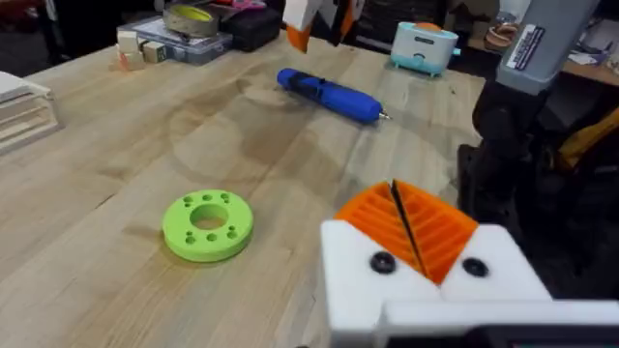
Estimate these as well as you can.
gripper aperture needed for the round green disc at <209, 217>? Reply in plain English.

The estimated width of the round green disc at <209, 217> is 85 millimeters.

